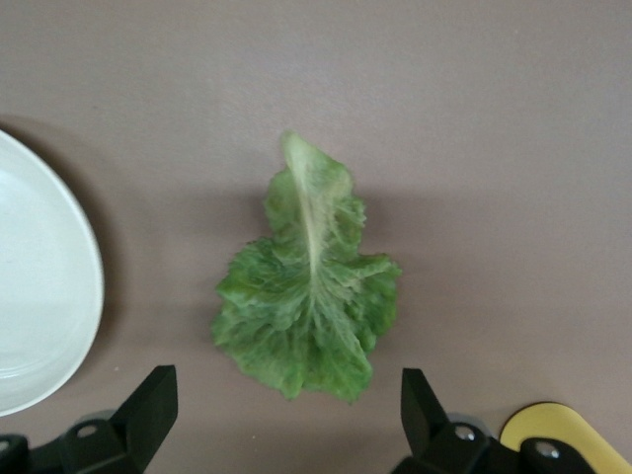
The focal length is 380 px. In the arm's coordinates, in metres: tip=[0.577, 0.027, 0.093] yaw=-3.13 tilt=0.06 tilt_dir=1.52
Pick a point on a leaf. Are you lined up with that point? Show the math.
Leaf: at (307, 287)
Going straight down, the gripper lands at: (300, 311)
Offset right in the picture: about 0.005 m
Offset up in the picture: about 0.015 m
Picture right, in the arm's axes = (cos(yaw), sin(yaw)) = (cos(-3.13), sin(-3.13)) = (-1.000, -0.012)
Picture up, in the arm's axes = (-sin(yaw), cos(yaw)) = (0.012, -1.000)
Move = offset right * picture right + offset up * picture up = 0.005 * (-1.000, -0.012) + 0.015 * (0.012, -1.000) = (-0.005, -0.015) m
New position = tip + move = (0.577, 0.027) + (-0.005, -0.015) = (0.572, 0.012) m
Length of the move = sqrt((-0.005)^2 + (-0.015)^2) = 0.016 m
Lined up (within 0.02 m)? 0.016 < 0.02, so yes
